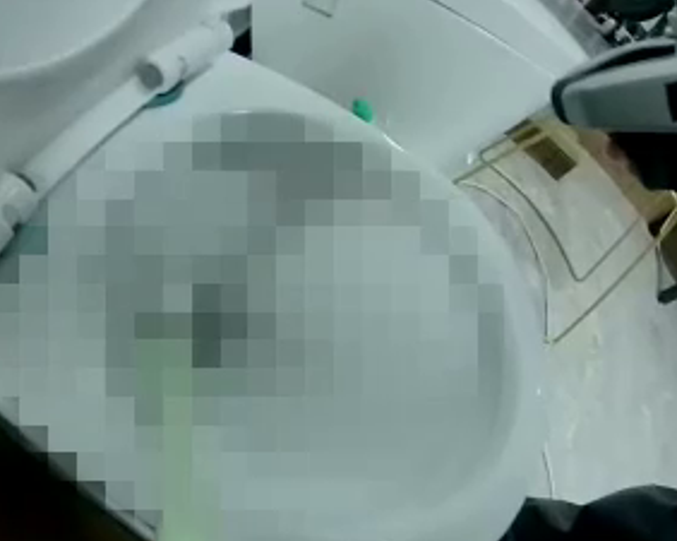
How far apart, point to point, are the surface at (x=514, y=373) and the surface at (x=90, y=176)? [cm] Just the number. 34.1
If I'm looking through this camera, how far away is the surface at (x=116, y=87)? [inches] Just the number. 8.6
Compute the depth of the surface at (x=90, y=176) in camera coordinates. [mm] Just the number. 213
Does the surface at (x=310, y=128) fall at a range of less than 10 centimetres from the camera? nope
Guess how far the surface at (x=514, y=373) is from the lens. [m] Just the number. 0.293
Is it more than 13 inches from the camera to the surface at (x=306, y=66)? yep
